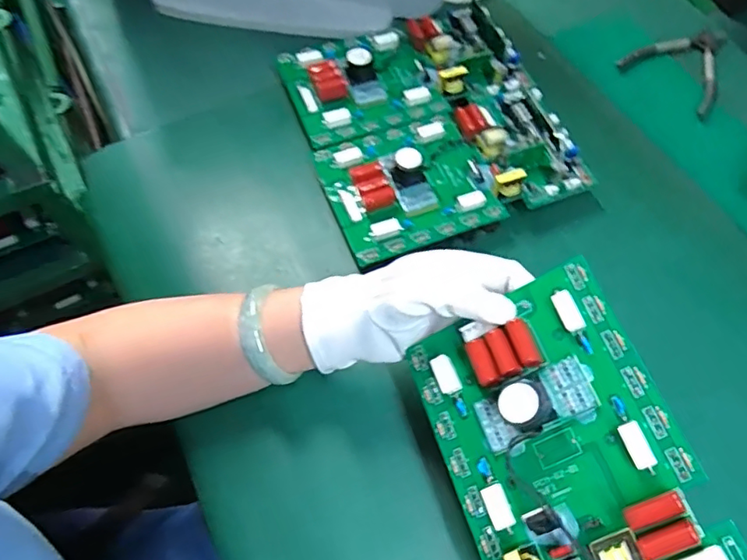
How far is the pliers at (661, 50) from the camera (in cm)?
60.6
